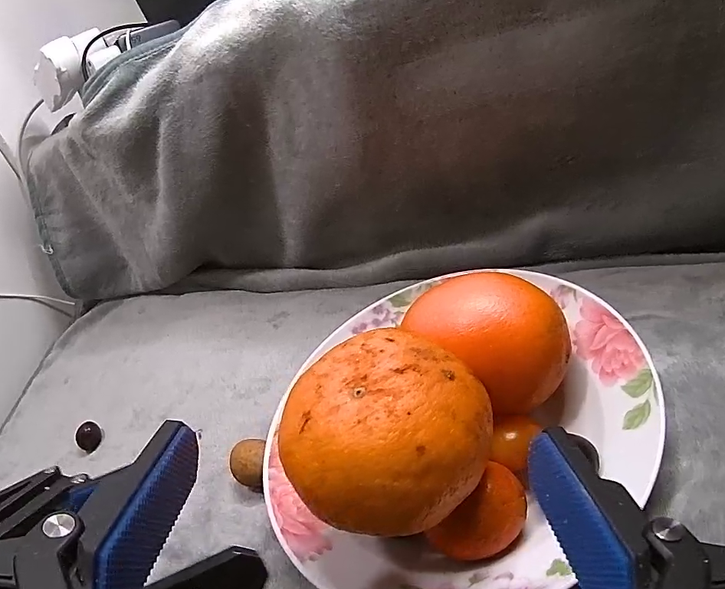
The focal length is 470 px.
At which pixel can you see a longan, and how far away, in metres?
(247, 461), 0.231 metres

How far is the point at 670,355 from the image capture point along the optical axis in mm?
196

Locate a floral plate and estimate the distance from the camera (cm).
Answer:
(624, 439), 15.9 cm

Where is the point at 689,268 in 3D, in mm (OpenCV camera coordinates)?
(189, -16, 225)

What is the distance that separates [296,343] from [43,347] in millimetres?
381

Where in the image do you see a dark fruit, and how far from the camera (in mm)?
(89, 434), 317 mm

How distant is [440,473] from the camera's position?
130 millimetres

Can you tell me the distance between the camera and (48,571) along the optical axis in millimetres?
54

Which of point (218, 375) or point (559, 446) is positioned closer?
point (559, 446)

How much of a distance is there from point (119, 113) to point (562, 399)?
0.347 meters

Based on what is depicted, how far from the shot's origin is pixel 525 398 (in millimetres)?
181

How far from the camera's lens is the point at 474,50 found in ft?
0.677

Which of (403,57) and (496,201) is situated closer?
(403,57)

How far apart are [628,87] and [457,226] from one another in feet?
0.455

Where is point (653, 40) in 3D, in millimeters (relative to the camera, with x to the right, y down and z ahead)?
(137, -120, 167)

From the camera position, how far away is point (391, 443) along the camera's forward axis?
0.129 meters

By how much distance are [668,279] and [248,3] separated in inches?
11.81

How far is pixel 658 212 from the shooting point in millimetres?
229

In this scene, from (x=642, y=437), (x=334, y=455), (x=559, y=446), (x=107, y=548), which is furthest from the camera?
(x=642, y=437)

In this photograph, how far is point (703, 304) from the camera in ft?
0.670
